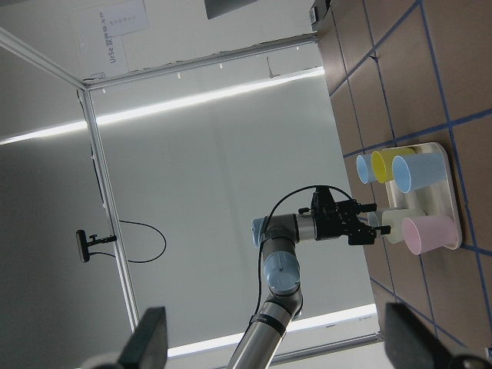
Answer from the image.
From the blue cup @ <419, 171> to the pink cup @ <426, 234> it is 5 in.
